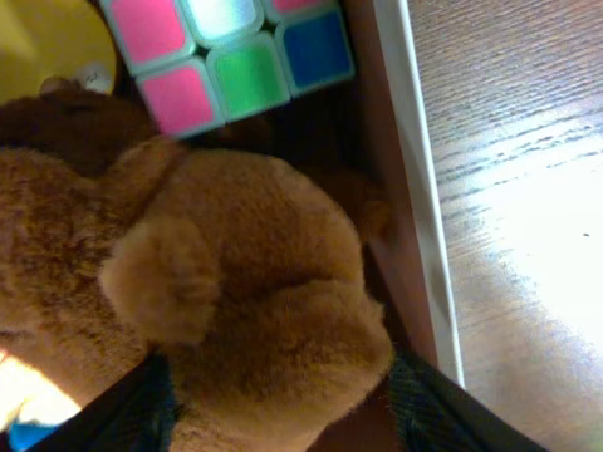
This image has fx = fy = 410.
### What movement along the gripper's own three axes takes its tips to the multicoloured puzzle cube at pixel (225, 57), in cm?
1.5 cm to the left / 6.5 cm up / 4.2 cm forward.

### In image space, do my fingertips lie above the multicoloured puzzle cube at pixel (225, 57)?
No.

